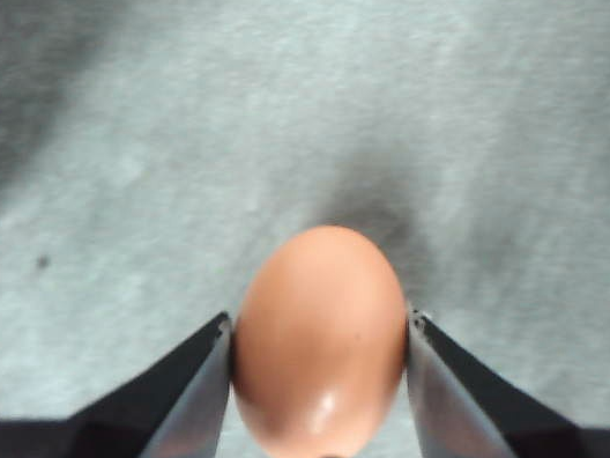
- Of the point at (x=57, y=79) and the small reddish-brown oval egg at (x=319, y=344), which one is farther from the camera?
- the point at (x=57, y=79)
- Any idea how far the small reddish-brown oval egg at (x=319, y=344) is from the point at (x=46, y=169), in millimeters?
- roughly 115 millimetres
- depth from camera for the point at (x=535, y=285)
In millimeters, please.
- roughly 146 millimetres
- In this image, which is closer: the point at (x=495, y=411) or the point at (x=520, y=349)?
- the point at (x=495, y=411)
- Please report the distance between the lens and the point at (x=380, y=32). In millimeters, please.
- roughly 157 millimetres
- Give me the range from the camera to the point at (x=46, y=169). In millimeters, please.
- roughly 172 millimetres
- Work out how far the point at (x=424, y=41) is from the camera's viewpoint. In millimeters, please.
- roughly 155 millimetres
